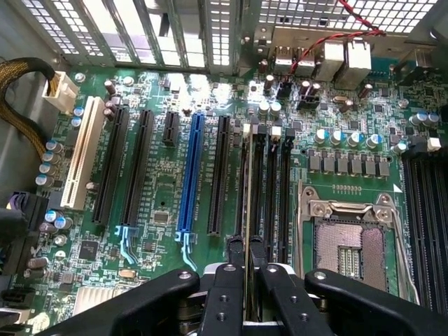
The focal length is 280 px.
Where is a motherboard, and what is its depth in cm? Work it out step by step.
Location: (203, 160)
Edge pixels: (48, 200), (405, 191)
Apparent size = sqrt((405 - 48)^2 + (200 - 191)^2) = 357 px
Actual size: about 26.3 cm
Depth = focal length * actual size / apparent size = 280 * 26.3 / 357 = 20.6 cm
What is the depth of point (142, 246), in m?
0.194
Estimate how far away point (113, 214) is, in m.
0.199
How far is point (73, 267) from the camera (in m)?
0.190
